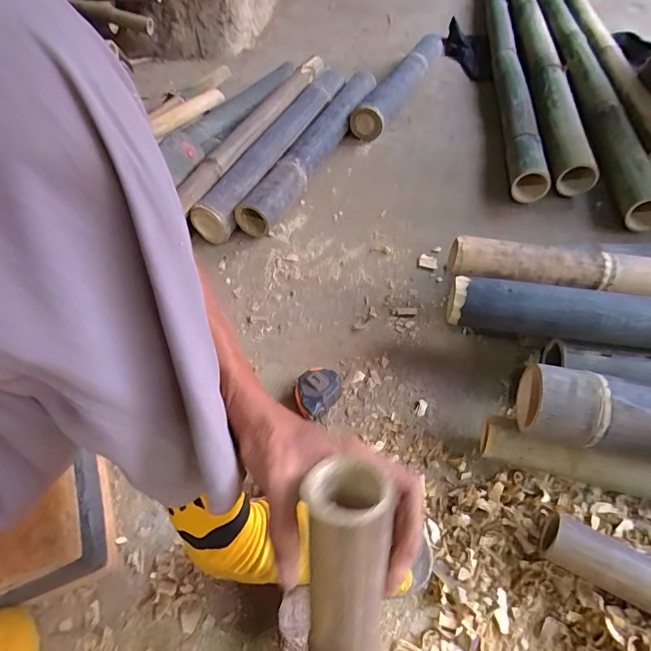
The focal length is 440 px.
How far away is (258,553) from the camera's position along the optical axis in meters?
0.373

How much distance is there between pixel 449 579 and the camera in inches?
17.79

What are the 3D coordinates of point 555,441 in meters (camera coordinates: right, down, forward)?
(0.248, 0.125, 0.469)

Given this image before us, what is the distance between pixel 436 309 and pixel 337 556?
49.2 cm

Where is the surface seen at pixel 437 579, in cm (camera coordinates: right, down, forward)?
(11.7, 26.5, 45.6)

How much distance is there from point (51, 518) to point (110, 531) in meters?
0.100

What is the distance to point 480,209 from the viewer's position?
82.8cm

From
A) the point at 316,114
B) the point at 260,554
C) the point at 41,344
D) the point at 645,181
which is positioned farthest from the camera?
the point at 316,114

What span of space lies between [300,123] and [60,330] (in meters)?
0.905

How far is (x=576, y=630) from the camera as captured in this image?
41.1cm

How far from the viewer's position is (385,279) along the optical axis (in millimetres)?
719

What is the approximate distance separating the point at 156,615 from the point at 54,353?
39.6 cm

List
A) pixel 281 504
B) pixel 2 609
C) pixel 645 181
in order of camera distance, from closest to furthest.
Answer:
pixel 281 504, pixel 2 609, pixel 645 181

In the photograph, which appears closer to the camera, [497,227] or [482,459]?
[482,459]

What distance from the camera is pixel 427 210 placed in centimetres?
84.3

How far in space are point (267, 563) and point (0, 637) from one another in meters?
0.267

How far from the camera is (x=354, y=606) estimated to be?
241mm

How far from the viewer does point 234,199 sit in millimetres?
792

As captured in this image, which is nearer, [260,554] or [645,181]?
[260,554]

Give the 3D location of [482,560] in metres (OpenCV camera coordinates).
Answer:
(0.166, 0.249, 0.462)

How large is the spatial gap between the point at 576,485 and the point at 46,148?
56.8 centimetres

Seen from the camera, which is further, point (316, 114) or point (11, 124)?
point (316, 114)

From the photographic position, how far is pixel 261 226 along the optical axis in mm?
806
